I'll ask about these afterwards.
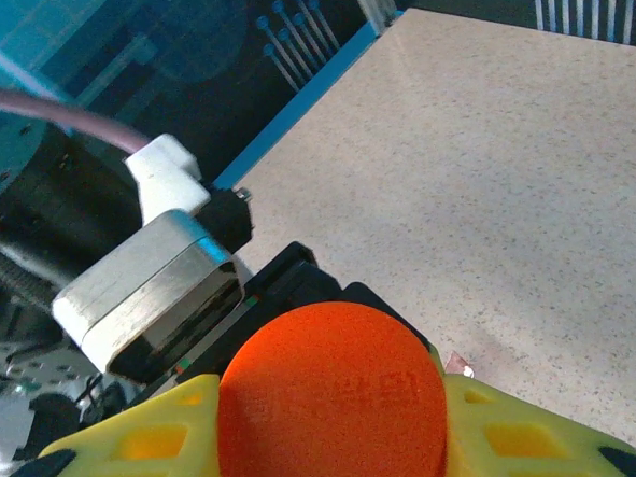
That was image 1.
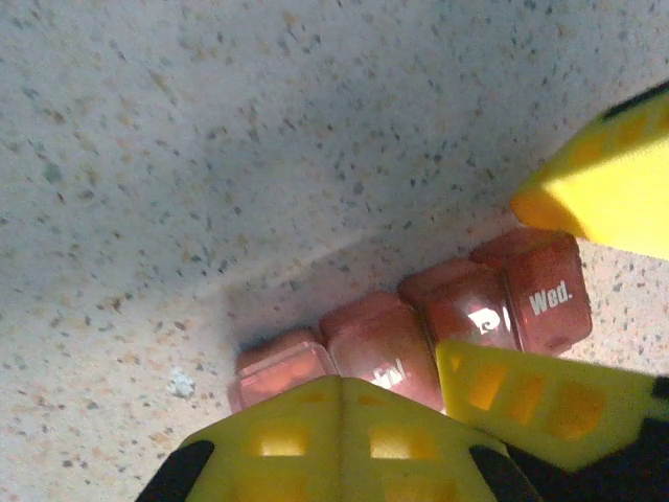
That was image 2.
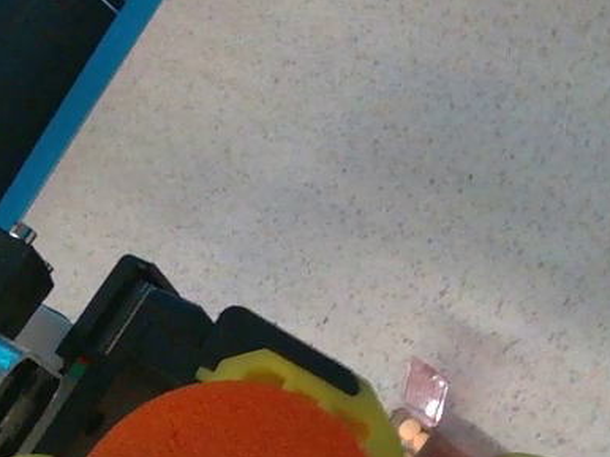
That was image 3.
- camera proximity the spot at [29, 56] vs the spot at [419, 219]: spot at [419, 219]
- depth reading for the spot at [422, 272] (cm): 42.6
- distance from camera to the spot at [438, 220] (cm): 43.7
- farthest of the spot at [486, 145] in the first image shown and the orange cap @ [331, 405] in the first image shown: spot at [486, 145] in the first image shown
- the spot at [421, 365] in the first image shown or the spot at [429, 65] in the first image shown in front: spot at [421, 365] in the first image shown
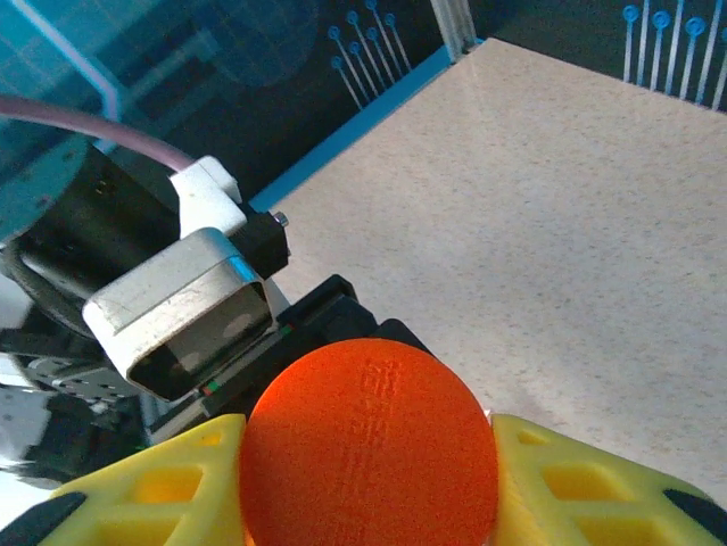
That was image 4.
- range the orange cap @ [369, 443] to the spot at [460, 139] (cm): 60.1
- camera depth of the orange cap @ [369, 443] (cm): 7.8
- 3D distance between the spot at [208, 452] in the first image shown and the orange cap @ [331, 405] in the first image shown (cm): 2.4
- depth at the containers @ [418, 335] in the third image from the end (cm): 12.0
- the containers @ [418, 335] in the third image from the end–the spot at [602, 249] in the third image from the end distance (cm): 9.3
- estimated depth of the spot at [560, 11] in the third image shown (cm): 45.6
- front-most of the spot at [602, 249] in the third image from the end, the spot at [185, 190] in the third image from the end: spot at [185, 190] in the third image from the end
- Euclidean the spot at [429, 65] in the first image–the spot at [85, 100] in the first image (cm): 50.4
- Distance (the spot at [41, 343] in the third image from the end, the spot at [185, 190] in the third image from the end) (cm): 6.0
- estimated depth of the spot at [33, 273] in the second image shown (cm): 11.1
